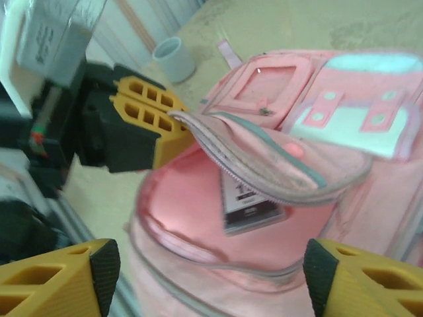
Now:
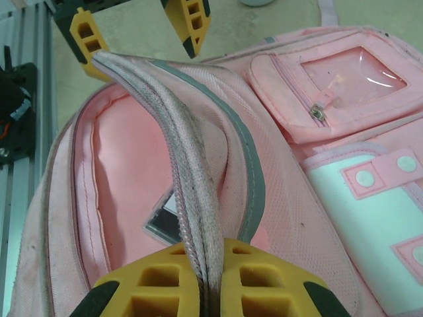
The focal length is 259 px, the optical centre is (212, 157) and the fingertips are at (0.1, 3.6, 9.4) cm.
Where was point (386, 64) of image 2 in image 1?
[277, 66]
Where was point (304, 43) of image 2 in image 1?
[226, 88]
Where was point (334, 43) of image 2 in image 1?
[242, 76]
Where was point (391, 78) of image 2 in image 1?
[286, 70]
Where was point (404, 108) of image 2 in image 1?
[305, 76]
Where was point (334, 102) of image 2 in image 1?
[269, 101]
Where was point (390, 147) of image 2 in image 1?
[315, 96]
